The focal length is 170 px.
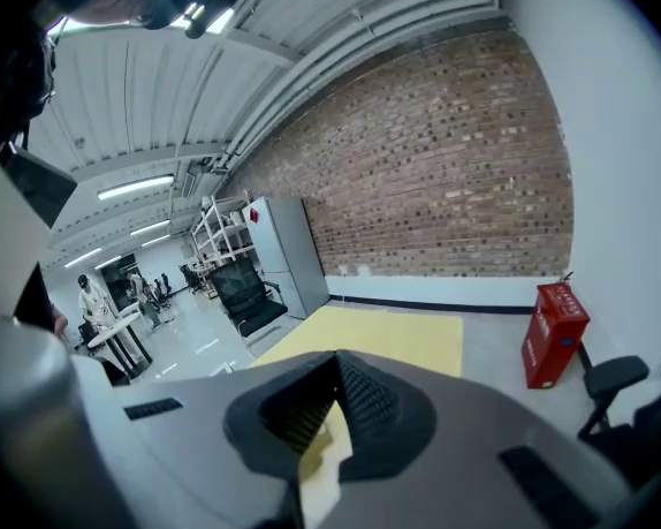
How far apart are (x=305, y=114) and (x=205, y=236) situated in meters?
4.258

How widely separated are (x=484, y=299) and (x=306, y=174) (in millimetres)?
2216

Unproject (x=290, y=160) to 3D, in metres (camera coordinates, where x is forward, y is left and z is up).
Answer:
(1.911, 0.491, 1.255)

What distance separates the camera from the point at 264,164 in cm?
219.6

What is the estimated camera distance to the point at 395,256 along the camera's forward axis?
63.87 inches

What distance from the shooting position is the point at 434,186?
3.868ft

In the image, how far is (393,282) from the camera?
1739 mm

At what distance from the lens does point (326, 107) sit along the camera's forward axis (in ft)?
4.567

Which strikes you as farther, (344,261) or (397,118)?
(344,261)

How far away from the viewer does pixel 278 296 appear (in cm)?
218.4

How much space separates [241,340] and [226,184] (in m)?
2.927

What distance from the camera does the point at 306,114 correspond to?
154.0cm

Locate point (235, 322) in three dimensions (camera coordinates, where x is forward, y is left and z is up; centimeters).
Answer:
(146.9, 88.0, -53.1)

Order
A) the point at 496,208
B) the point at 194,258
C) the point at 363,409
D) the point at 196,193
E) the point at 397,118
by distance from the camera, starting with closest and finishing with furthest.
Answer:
the point at 363,409, the point at 496,208, the point at 397,118, the point at 196,193, the point at 194,258

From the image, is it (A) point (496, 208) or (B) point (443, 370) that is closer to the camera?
(B) point (443, 370)

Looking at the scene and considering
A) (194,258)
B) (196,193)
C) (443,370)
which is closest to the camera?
(443,370)

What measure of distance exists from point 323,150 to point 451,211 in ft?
4.496

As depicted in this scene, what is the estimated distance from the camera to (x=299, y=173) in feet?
6.256

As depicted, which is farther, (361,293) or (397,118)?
(361,293)

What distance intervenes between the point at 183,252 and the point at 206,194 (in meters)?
2.377

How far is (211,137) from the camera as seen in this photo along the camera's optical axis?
192.8 centimetres

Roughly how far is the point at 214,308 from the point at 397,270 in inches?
141.15

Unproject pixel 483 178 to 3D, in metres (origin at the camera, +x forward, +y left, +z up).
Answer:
(0.933, -1.107, 0.634)
